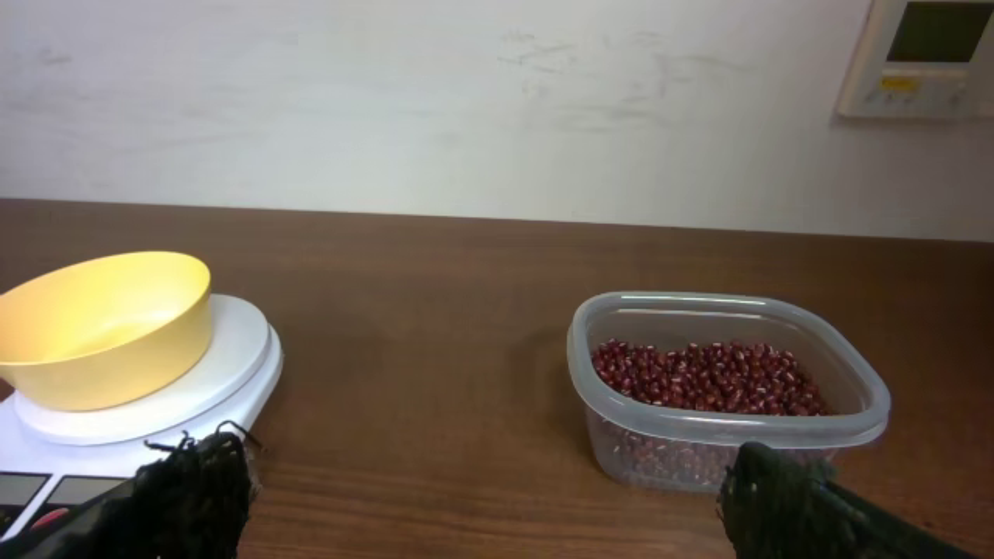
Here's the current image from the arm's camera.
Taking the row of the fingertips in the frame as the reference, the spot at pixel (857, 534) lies below it.
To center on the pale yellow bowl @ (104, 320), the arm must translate left.
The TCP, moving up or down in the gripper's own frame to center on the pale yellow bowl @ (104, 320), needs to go 9.6 cm down.
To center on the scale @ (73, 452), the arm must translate left.
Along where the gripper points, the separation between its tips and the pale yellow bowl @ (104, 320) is 22.3 cm.
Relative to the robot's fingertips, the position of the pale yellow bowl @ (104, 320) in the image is higher.
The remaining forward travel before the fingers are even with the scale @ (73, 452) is 13.5 cm.
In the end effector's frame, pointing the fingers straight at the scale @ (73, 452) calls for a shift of 22.9 cm left and 12.8 cm down.
